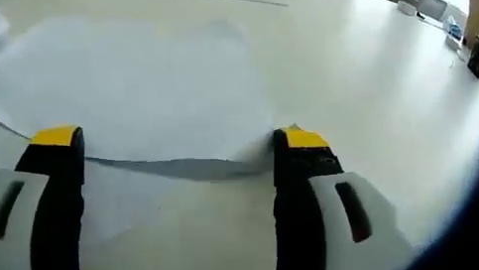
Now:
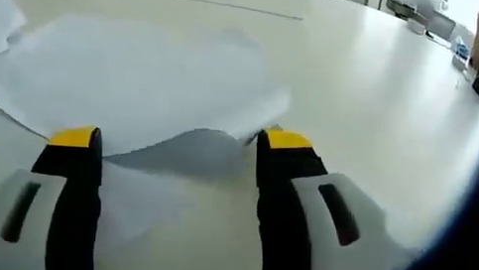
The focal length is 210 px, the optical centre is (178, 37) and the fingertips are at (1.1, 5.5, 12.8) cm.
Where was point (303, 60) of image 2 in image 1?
[292, 46]
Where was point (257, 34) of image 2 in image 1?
[244, 23]
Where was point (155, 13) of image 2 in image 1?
[141, 8]
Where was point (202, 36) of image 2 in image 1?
[189, 28]
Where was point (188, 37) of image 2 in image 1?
[175, 30]
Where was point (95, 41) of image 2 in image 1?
[82, 40]
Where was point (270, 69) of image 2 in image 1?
[257, 57]
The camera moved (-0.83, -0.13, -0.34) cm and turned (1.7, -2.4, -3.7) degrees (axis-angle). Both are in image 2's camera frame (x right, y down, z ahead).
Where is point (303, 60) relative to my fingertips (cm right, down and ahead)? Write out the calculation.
In image 1: (292, 46)
Lens distortion: too large to triangulate
Depth by eye ≈ 22.0 cm
Right of the camera ≈ 15.1 cm
Down from the camera ≈ 2.7 cm
From the fingertips = (right, down, depth) − fingertips = (15.1, 2.7, 22.0) − (1.1, 5.5, 12.8) = (14.0, -2.8, 9.2) cm
Is that point where the fingertips would close? no
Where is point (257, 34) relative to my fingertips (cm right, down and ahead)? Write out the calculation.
In image 1: (244, 23)
Lens distortion: small
With the camera's turn undone = (244, 23) rotated by (-1.7, 2.4, 3.7) degrees = (254, 34)
Shift in x = 254 − 257 = -3 px, too small to triangulate
Depth by eye ≈ 28.8 cm
Right of the camera ≈ 11.3 cm
Down from the camera ≈ -0.5 cm
From the fingertips = (right, down, depth) − fingertips = (11.3, -0.5, 28.8) − (1.1, 5.5, 12.8) = (10.2, -6.0, 16.0) cm
Is that point where the fingertips would close? no
